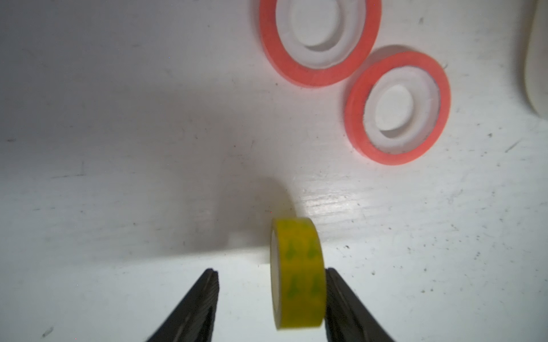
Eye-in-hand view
The real width of the tape at (x=410, y=69) is roughly 52 mm.
